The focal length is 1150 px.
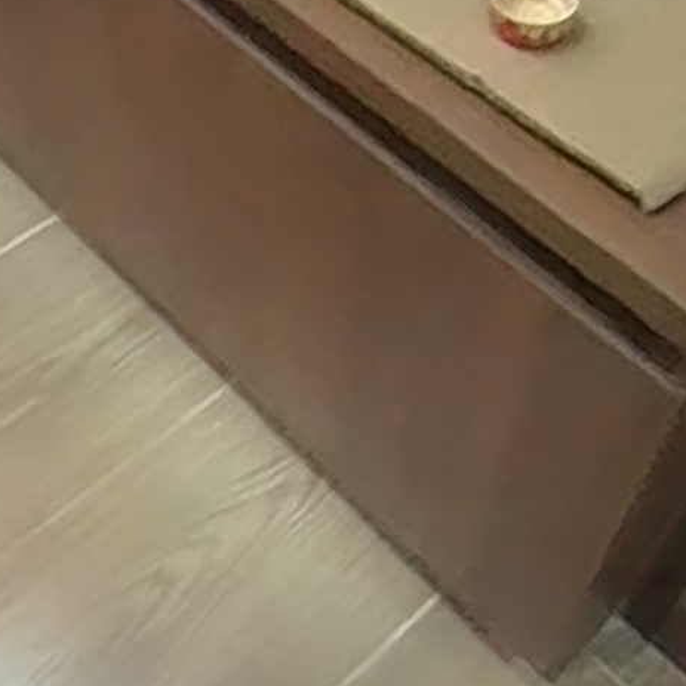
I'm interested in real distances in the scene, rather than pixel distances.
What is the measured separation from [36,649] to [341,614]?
0.181 metres

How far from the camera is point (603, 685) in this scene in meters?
0.682

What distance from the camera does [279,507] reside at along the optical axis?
0.739m

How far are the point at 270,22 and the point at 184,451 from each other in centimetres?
37.9

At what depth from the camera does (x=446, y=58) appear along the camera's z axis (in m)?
0.398

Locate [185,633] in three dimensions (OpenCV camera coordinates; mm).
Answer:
(-93, 172, 692)

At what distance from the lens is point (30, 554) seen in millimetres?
721

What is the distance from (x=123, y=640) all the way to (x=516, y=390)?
333 millimetres

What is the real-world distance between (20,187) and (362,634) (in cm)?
42.9

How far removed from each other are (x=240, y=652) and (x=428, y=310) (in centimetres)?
28.8

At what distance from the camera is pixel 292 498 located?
744 millimetres

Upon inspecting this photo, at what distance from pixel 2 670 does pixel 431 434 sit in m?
0.309

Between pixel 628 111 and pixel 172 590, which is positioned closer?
pixel 628 111

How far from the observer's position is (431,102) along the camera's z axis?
1.333 ft

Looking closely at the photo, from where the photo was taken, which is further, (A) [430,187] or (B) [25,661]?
(B) [25,661]

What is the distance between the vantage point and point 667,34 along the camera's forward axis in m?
0.408

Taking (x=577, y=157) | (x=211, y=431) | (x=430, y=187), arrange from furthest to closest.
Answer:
1. (x=211, y=431)
2. (x=430, y=187)
3. (x=577, y=157)

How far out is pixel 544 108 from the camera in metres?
0.383

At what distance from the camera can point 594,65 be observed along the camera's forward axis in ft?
1.302

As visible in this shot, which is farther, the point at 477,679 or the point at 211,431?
the point at 211,431

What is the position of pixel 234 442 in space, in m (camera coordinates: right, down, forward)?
(-0.071, 0.065, 0.759)

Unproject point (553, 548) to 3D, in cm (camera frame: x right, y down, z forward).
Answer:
(9.2, 9.0, 50.9)

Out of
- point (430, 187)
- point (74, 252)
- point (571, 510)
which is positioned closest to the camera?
point (430, 187)
